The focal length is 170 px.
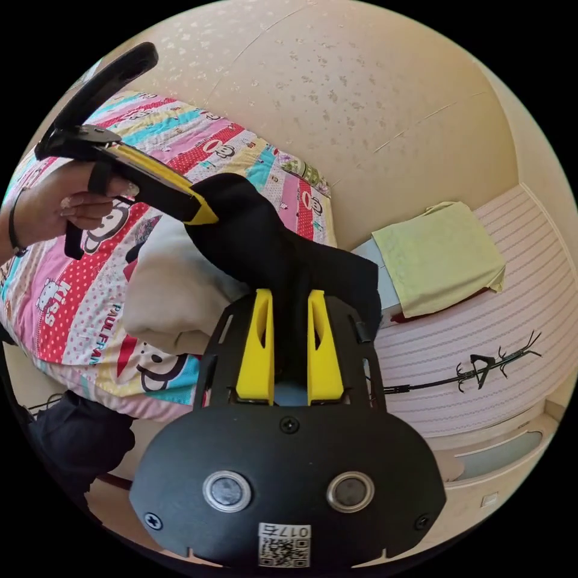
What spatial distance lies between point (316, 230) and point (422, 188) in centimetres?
121.2

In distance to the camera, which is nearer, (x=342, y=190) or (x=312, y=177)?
(x=312, y=177)

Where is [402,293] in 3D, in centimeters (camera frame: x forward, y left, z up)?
(115.9, -89.1, 1.6)

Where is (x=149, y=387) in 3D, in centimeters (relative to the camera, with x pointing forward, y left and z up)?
(22.2, 26.2, -17.1)

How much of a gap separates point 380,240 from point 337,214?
18.37 inches

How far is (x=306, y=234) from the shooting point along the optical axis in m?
0.72

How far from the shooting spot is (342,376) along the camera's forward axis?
6.5cm

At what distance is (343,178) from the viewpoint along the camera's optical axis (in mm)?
1112

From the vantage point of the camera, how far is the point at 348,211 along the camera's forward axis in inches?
53.55

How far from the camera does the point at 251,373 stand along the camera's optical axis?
66 millimetres

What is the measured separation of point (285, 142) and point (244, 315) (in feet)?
4.48

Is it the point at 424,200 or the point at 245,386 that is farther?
the point at 424,200

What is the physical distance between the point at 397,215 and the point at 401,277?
25.18 inches

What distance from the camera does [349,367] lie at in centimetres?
6.8

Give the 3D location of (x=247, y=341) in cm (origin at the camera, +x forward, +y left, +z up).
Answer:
(8.0, 2.1, -2.2)

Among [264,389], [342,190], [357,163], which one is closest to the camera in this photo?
[264,389]

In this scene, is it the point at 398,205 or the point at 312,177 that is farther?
the point at 398,205

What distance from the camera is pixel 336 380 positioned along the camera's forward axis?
0.06 metres

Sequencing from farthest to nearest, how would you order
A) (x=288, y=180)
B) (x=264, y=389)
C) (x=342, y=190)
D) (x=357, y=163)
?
1. (x=342, y=190)
2. (x=357, y=163)
3. (x=288, y=180)
4. (x=264, y=389)

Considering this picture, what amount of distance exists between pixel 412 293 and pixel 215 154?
1.53 m

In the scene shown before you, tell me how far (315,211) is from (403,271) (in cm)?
89.5

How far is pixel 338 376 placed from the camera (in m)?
0.07

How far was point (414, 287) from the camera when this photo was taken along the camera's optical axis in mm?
1111
